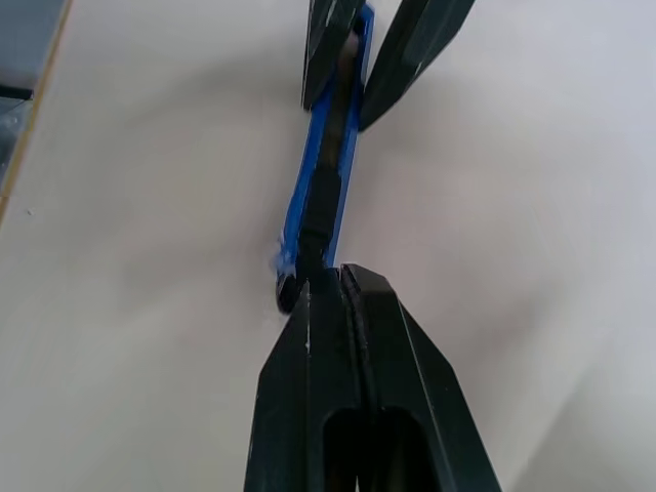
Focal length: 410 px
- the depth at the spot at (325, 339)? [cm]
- 6.5 centimetres
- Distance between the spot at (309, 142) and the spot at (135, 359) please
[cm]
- 7.5 centimetres
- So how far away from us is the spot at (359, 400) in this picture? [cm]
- 5.8 centimetres
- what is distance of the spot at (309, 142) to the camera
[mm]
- 121 millimetres
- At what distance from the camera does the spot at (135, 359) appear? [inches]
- 3.8 inches
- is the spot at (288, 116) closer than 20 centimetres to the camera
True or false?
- True
